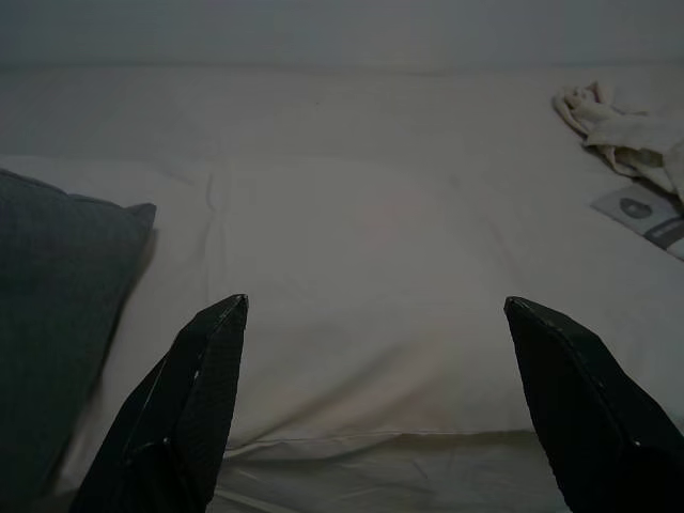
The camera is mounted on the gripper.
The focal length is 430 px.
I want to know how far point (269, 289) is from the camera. 38.9 cm
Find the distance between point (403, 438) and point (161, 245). 28.1 cm
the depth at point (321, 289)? 39.6 cm
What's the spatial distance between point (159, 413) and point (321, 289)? 32.7 cm
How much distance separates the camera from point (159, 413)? 7.0 cm
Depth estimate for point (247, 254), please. 41.7 cm
